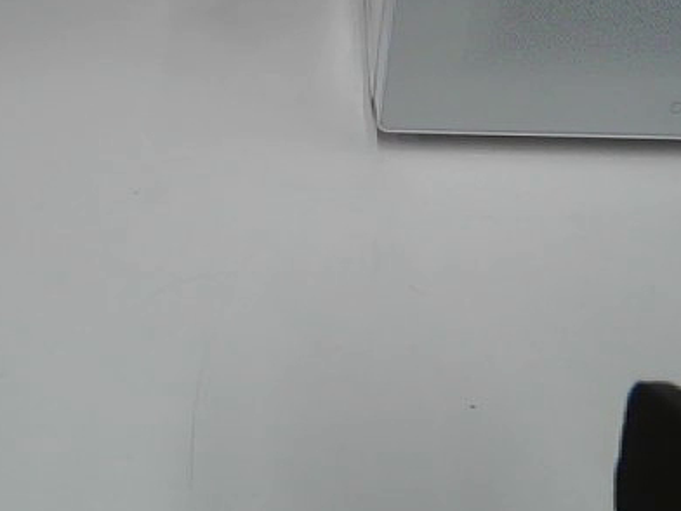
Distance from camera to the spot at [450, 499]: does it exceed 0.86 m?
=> Nope
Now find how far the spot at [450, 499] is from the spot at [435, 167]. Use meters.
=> The spot at [435, 167] and the spot at [450, 499] are 0.222 m apart.
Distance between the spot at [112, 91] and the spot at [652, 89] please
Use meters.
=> In the real scene, the spot at [112, 91] and the spot at [652, 89] are separated by 0.341 m, point to point.
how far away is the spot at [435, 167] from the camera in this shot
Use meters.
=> The distance between the lens and the spot at [435, 167] is 0.540 m.
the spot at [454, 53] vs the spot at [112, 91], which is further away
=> Looking at the spot at [454, 53] and the spot at [112, 91], the one further back is the spot at [112, 91].
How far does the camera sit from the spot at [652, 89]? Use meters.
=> The camera's distance to the spot at [652, 89] comes out to 0.523 m.
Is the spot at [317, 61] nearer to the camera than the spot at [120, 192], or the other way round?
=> Of the spot at [317, 61] and the spot at [120, 192], the one nearer the lens is the spot at [120, 192].
